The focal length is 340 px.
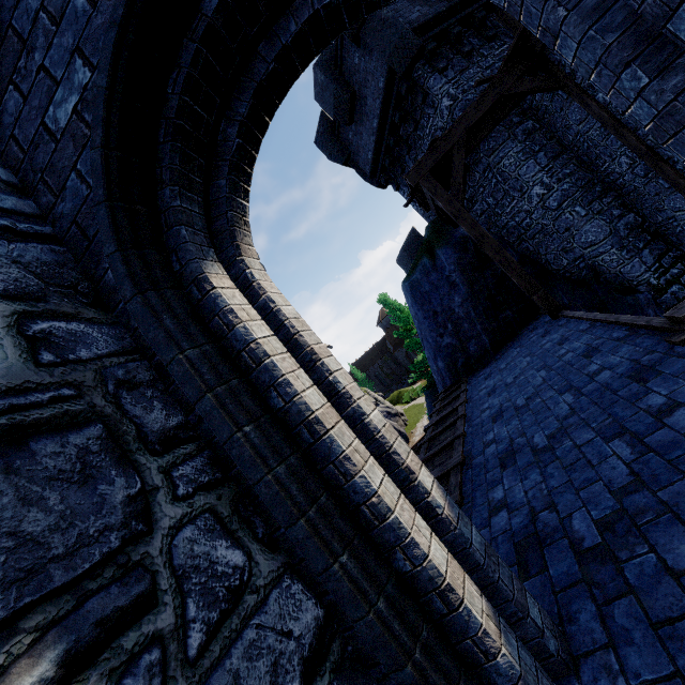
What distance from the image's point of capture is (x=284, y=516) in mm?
1280

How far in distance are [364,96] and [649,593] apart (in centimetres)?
1394

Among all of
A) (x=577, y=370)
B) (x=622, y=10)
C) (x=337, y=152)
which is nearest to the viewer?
(x=622, y=10)

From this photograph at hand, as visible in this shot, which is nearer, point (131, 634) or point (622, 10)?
point (131, 634)

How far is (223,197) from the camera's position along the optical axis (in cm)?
189

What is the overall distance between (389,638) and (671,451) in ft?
7.25

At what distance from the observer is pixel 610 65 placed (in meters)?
1.29

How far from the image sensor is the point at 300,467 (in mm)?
1380

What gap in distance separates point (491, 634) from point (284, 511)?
930 mm

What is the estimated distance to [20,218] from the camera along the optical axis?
1.86 meters

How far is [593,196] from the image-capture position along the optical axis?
357 inches

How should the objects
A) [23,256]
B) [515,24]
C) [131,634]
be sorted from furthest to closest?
[515,24] > [23,256] > [131,634]

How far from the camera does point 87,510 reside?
119 centimetres

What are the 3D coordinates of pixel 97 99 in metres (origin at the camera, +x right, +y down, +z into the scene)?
(-0.99, -0.98, 1.38)

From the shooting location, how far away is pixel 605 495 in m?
2.28

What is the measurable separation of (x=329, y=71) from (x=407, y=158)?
157 inches

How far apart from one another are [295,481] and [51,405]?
100cm

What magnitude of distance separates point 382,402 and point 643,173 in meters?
29.2

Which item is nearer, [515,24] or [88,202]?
[88,202]

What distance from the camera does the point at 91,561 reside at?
3.64 ft

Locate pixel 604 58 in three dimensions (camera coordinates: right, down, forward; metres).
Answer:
(0.98, -1.07, 1.28)

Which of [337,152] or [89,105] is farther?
[337,152]

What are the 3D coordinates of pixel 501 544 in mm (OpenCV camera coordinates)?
(1206, 1531, 2600)
